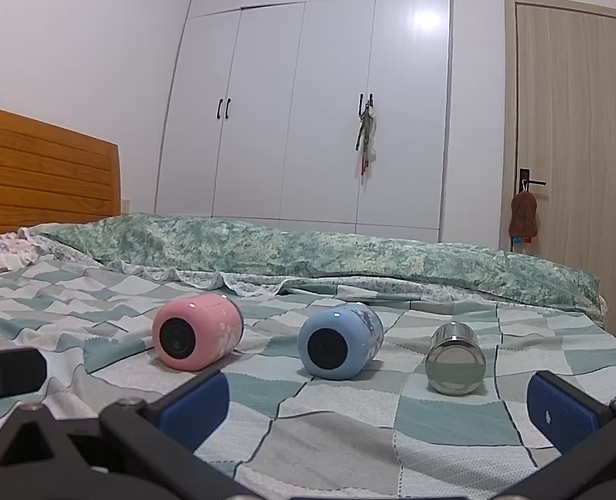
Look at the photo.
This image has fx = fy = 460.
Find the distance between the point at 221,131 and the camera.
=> 2.60 m.
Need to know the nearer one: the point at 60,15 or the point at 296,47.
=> The point at 60,15.
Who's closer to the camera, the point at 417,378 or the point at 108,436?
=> The point at 108,436.
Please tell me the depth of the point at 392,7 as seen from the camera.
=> 2.30 m.
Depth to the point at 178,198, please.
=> 2.68 m.
